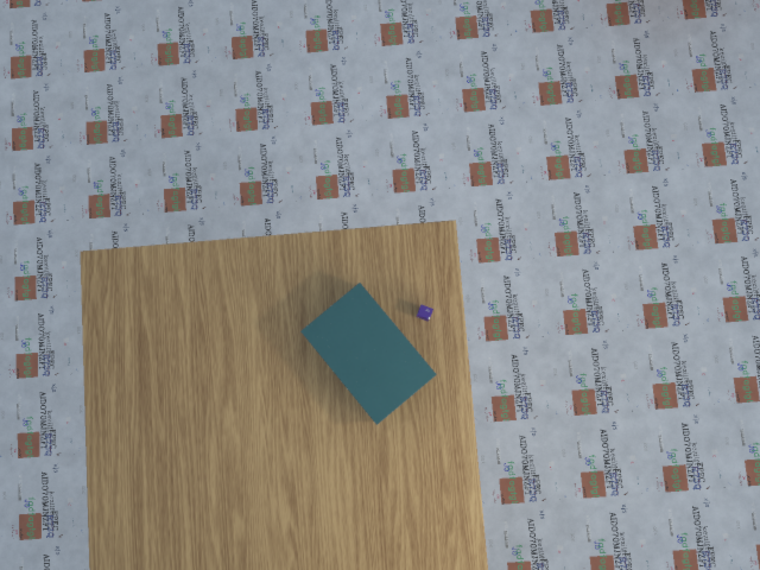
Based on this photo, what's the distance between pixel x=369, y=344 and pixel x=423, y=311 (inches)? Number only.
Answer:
4
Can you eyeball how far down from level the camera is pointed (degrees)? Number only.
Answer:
83
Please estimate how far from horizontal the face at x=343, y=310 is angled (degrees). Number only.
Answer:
0
